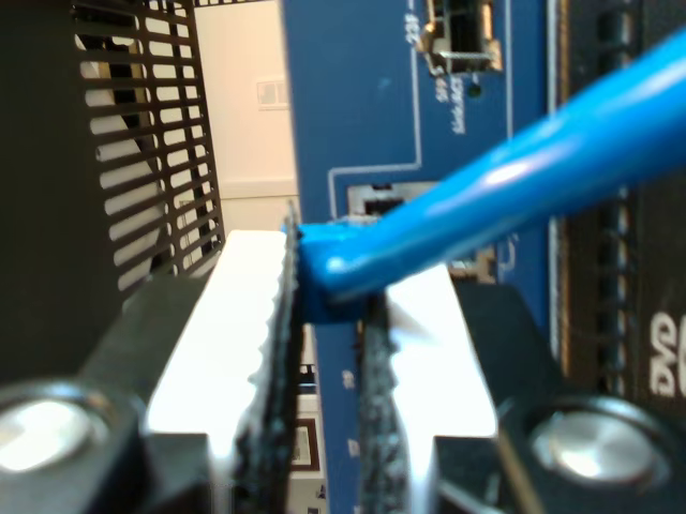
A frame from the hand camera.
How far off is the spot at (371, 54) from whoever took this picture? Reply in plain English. Measured from the camera, the spot at (371, 54) is 0.110 m away.
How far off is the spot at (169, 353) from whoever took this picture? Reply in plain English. Measured from the camera, the spot at (169, 353) is 0.076 m away.
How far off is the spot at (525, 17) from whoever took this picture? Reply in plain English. Measured from the camera, the spot at (525, 17) is 0.106 m away.
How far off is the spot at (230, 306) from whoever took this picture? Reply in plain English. Measured from the camera, the spot at (230, 306) is 0.086 m away.
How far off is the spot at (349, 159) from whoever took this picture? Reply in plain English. Measured from the camera, the spot at (349, 159) is 0.116 m away.
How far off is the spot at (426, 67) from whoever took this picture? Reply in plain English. Measured from the camera, the spot at (426, 67) is 0.110 m away.
